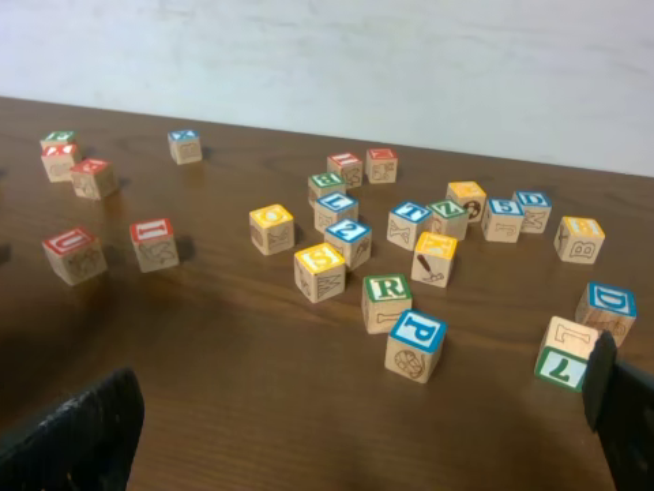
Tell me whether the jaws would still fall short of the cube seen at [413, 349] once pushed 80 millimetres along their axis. Yes
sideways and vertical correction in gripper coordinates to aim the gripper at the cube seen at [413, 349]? Right by 32 millimetres / down by 101 millimetres
